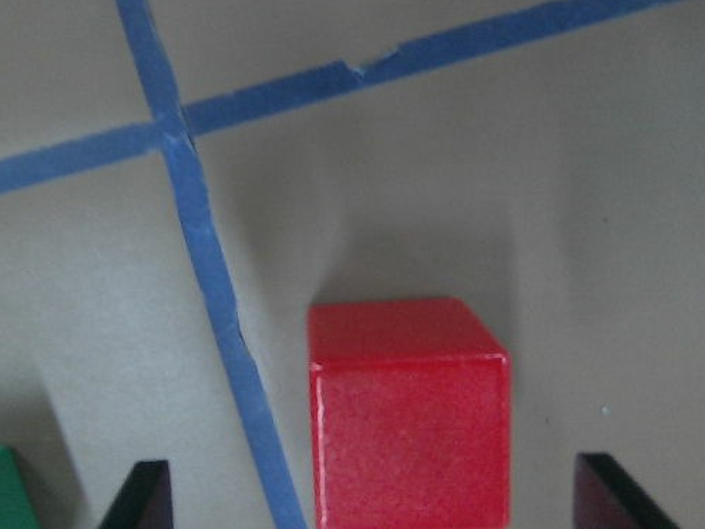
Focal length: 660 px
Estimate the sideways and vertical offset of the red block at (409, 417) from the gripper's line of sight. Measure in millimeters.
10 millimetres right and 13 millimetres up

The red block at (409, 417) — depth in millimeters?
161 millimetres

